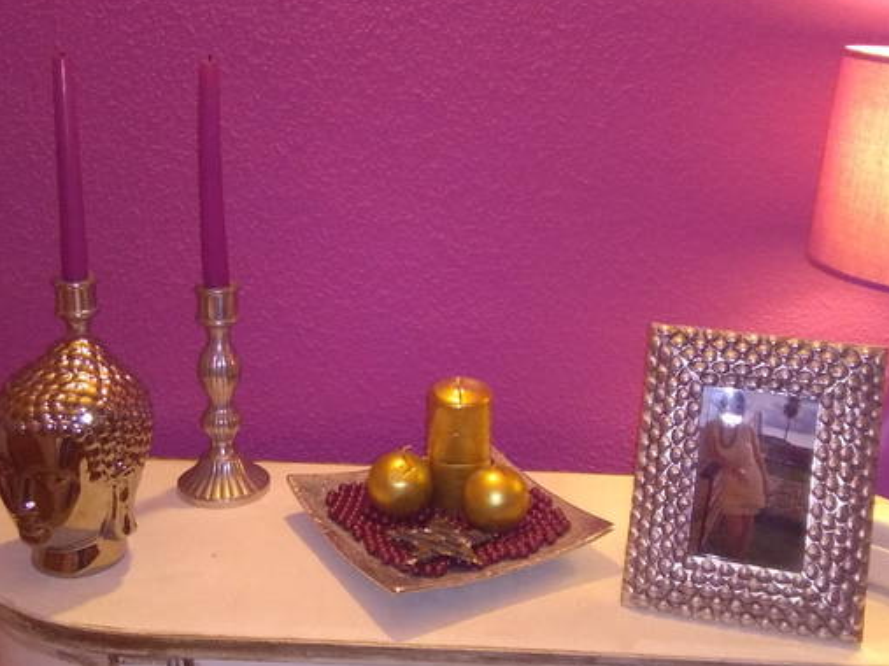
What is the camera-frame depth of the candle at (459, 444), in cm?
104.8
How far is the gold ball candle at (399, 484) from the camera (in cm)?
106.7
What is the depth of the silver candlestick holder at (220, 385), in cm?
109.1
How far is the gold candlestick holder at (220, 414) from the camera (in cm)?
109.1
